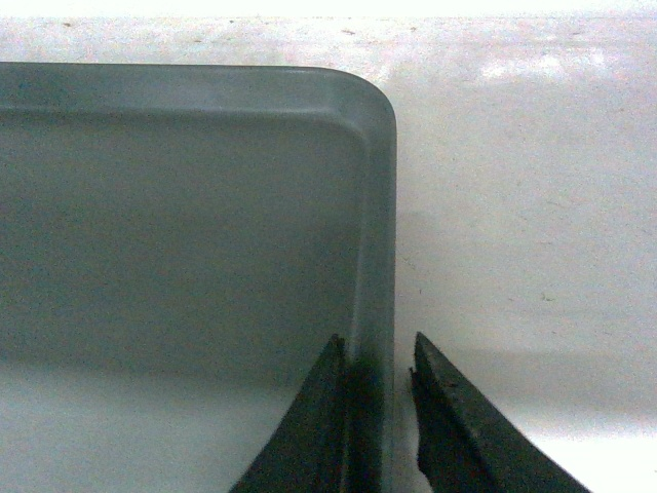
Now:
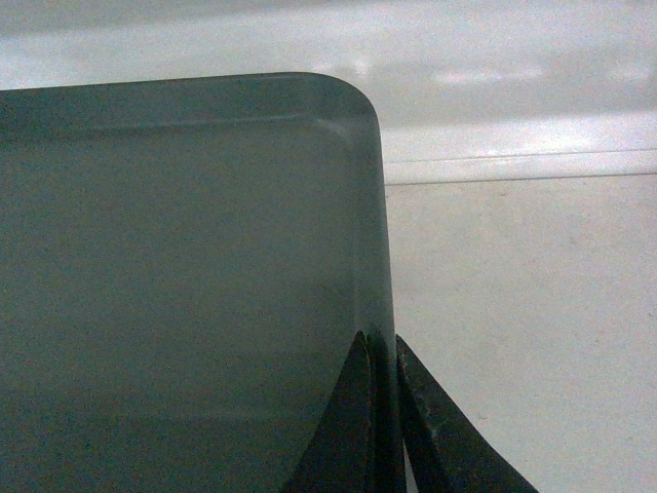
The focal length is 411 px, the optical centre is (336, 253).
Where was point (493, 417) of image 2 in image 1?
[561, 291]
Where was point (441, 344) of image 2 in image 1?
[483, 193]
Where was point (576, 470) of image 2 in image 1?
out of view
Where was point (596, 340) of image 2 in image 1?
out of view
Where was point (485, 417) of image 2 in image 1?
[548, 290]
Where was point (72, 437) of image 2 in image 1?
out of view
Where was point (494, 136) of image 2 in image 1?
out of view
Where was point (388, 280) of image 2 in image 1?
moved
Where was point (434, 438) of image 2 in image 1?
on the gripper
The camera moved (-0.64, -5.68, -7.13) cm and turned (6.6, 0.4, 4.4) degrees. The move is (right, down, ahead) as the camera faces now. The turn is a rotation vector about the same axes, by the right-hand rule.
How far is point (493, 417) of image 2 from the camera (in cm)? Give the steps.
Same point in image 1: (561, 291)
Lens distortion: small
Corrected for the turn = (561, 291) rotated by (-6.6, -0.4, -4.4) degrees = (565, 322)
Disparity in y = 322 - 417 = -95 px
Pixels from centre = 322 - 253 = 69 px
Depth = (focal length * move down - pixels from centre * move ahead) / disparity = (411 * (-5.68) - 69 * (-7.13)) / (-95) = (-2334.48 - (-491.97)) / (-95) = -1842.51 / (-95) = 19.4 cm
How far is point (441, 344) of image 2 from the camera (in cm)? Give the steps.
Same point in image 1: (483, 193)
Lens distortion: small
Corrected for the turn = (483, 193) rotated by (-6.6, -0.4, -4.4) degrees = (475, 230)
Disparity in y = 230 - 344 = -114 px
Pixels from centre = 230 - 253 = -23 px
Depth = (focal length * move down - pixels from centre * move ahead) / disparity = (411 * (-5.68) - (-23) * (-7.13)) / (-114) = (-2334.48 - 163.99) / (-114) = -2498.47 / (-114) = 21.9 cm
